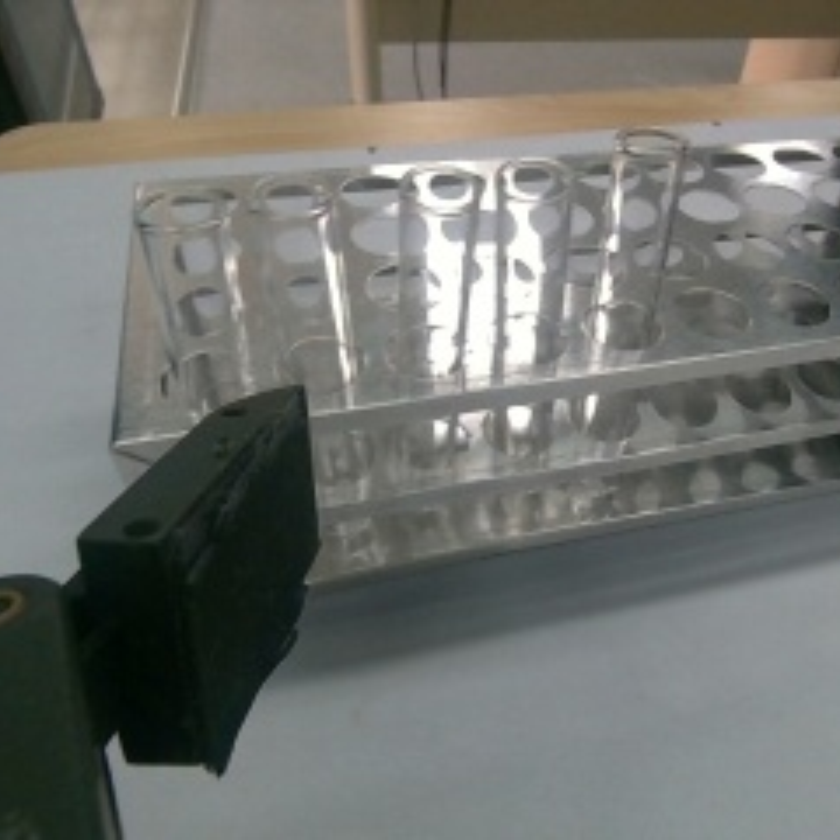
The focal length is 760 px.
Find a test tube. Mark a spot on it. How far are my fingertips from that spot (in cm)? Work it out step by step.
Where the fingertips would meet: pixel (578, 470), depth: about 11.4 cm
Test tube: pixel (642, 274), depth: about 19.3 cm
Ahead = object depth - fingertip depth = 19.3 - 11.4 = 7.9 cm
Right of the fingertips: about 2.3 cm
Down from the fingertips: about -4.4 cm
Distance = sqrt(ahead^2 + right^2 + down^2) = sqrt(7.9^2 + 2.3^2 + (-4.4)^2) = 9.3 cm
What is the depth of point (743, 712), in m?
0.190
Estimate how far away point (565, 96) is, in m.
0.500
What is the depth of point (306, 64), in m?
2.198
